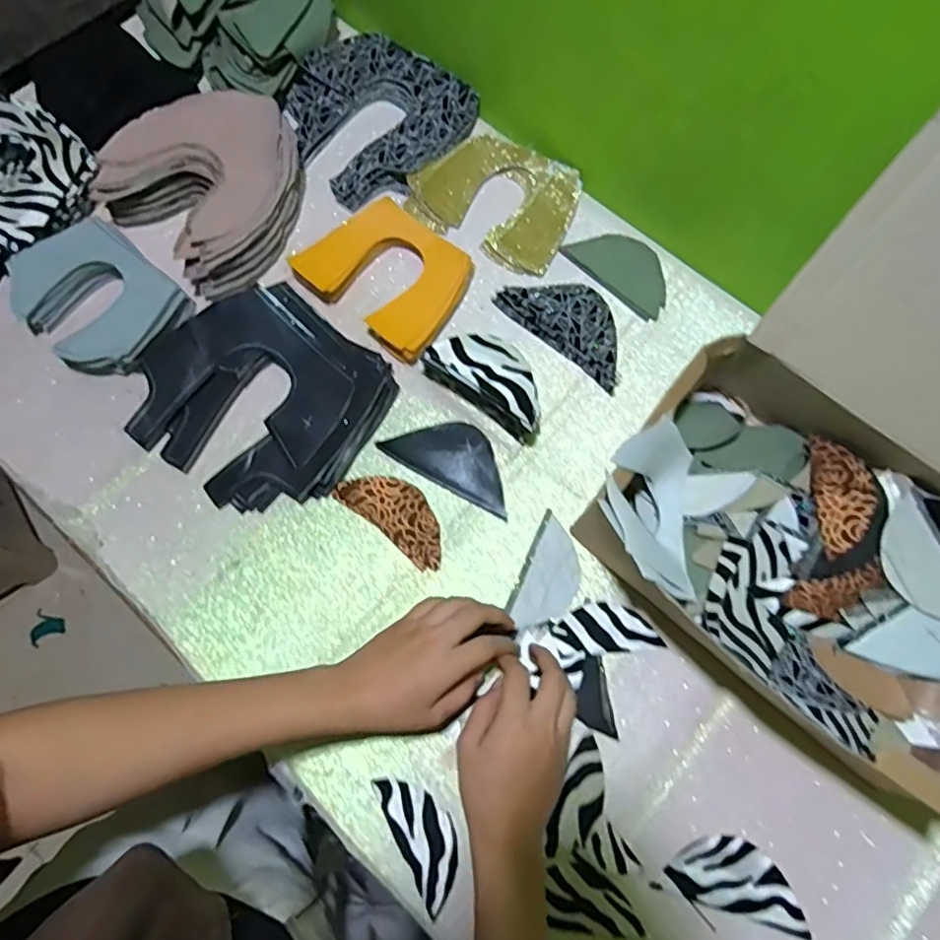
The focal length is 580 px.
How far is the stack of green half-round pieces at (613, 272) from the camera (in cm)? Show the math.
Edge pixels: (565, 245), (657, 319)
True size ≈ 12.2 cm
Size in the image = √((657 - 565)² + (319 - 245)²) = 118 px
Depth = focal length × true size / size in the image = 580 × 12.2 / 118 = 60.0 cm
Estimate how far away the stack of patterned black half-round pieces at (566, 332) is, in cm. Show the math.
Edge pixels: (497, 292), (617, 383)
True size ≈ 15.1 cm
Size in the image = √((617 - 497)² + (383 - 292)²) = 151 px
Depth = focal length × true size / size in the image = 580 × 15.1 / 151 = 58.0 cm
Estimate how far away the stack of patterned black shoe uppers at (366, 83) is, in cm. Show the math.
Edge pixels: (337, 201), (469, 85)
True size ≈ 19.1 cm
Size in the image = √((469 - 337)² + (201 - 85)²) = 176 px
Depth = focal length × true size / size in the image = 580 × 19.1 / 176 = 62.9 cm
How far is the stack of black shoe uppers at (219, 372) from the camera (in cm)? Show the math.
Edge pixels: (162, 336), (346, 475)
True size ≈ 21.2 cm
Size in the image = √((346 - 162)² + (475 - 336)²) = 231 px
Depth = focal length × true size / size in the image = 580 × 21.2 / 231 = 53.2 cm
